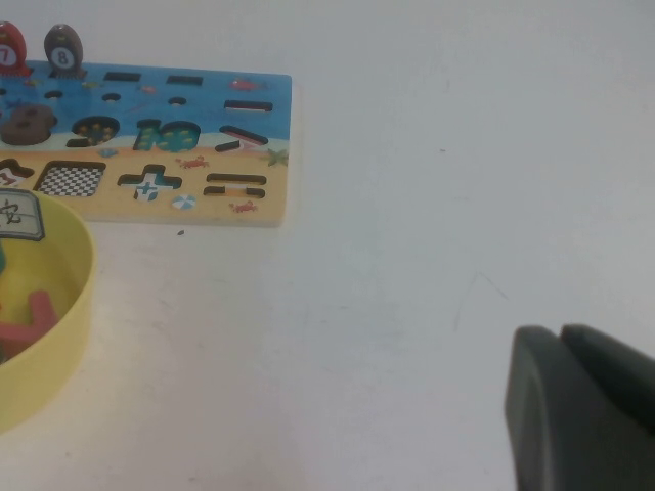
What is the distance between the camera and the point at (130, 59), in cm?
50.0cm
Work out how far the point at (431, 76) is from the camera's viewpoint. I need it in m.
0.500m
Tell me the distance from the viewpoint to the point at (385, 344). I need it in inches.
11.5in
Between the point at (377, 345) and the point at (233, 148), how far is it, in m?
0.178m
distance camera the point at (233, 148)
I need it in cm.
40.3cm
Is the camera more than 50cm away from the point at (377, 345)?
no
